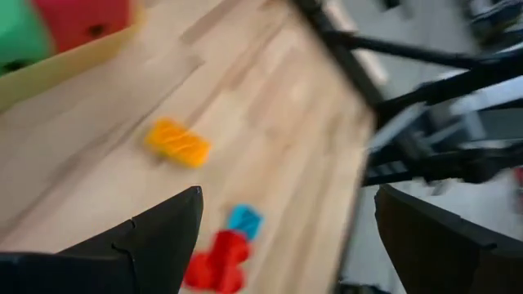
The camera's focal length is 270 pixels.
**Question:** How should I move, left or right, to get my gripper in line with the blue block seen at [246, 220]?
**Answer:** left

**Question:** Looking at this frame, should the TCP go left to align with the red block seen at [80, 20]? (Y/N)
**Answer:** Y

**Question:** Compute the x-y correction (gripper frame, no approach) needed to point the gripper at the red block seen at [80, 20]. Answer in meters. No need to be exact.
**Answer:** It's 0.15 meters left and 0.08 meters up in the gripper's frame.

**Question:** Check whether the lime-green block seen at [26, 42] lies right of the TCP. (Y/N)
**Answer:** N

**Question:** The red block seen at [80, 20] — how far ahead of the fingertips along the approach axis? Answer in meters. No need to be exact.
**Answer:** About 0.13 meters along the axis.

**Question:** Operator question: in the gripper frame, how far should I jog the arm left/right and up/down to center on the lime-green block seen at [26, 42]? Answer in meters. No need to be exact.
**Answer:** Shift 0.17 meters left and 0.06 meters up.

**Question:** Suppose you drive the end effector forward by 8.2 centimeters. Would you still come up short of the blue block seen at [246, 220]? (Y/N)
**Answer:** Y

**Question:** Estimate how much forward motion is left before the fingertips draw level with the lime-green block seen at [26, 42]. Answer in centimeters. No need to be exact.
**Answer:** 9 centimeters ahead.

